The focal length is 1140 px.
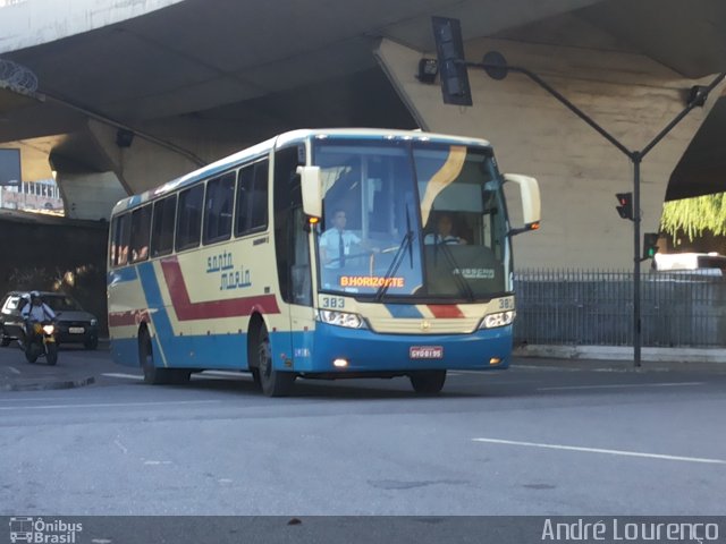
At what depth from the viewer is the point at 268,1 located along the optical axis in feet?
88.2

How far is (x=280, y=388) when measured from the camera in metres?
15.1

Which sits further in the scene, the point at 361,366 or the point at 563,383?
the point at 563,383

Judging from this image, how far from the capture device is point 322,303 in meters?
13.8

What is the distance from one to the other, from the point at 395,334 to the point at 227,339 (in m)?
3.60

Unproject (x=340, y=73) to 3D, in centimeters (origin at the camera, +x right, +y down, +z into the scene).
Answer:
(-62, -562, 3212)

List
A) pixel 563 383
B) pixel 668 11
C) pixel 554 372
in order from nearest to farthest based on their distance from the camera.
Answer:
1. pixel 563 383
2. pixel 554 372
3. pixel 668 11

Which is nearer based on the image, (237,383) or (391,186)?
(391,186)

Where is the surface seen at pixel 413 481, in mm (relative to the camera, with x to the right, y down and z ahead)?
(352, 1461, 7949)

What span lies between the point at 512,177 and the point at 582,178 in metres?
16.8

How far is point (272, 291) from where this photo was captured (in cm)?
1479

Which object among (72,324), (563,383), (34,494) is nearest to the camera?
(34,494)

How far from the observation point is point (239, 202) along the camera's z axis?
1608 cm

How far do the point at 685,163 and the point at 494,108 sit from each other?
21.3 m

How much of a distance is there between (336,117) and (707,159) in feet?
55.3

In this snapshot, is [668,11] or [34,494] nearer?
[34,494]

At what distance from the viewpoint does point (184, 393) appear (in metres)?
17.8

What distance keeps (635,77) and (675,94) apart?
1358mm

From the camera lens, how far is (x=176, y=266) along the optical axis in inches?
738

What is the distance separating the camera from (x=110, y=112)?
40500mm

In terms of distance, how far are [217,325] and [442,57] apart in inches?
225

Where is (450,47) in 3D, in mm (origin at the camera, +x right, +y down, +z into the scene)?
(1426, -3653, 18469)

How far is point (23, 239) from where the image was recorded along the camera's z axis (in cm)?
4878
